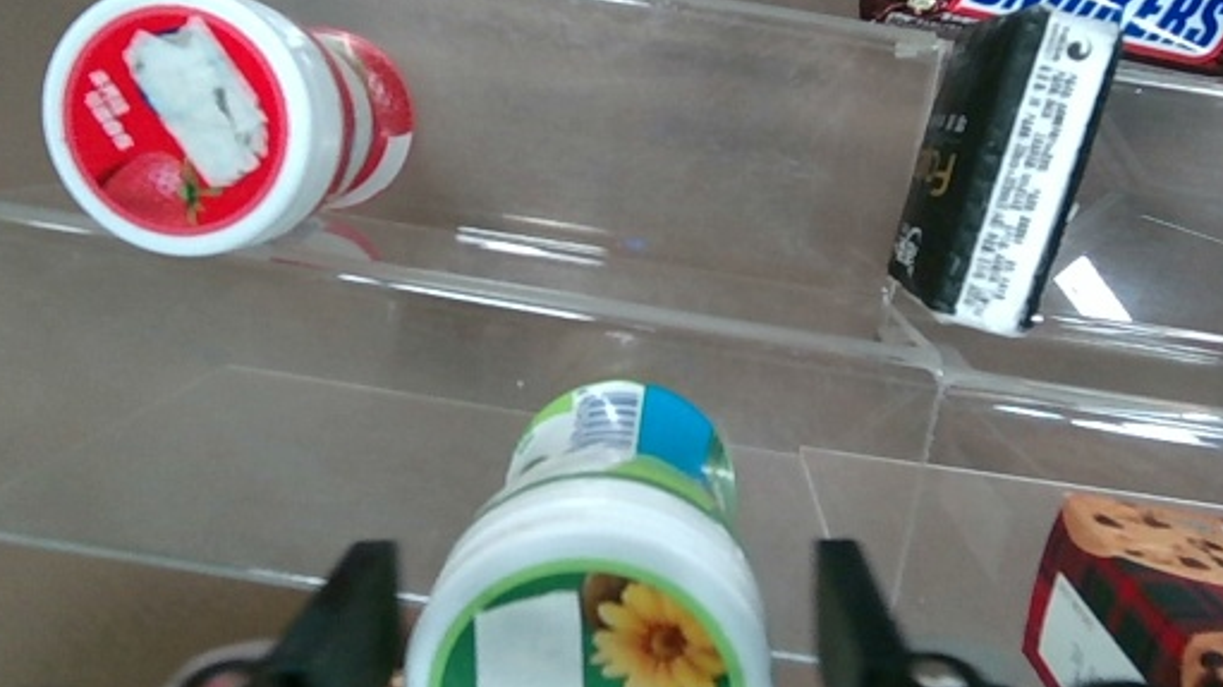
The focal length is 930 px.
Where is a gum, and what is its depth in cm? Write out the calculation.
Location: (592, 659)
Opposite edges: (427, 603), (762, 603)
Size in pixels = 762 - 427 = 335 px
Real size ≈ 4.8 cm
Depth = focal length · real size / size in pixels = 930 · 4.8 / 335 = 13.3 cm
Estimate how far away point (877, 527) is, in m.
0.221
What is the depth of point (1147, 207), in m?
0.331
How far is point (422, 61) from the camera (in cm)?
26.4
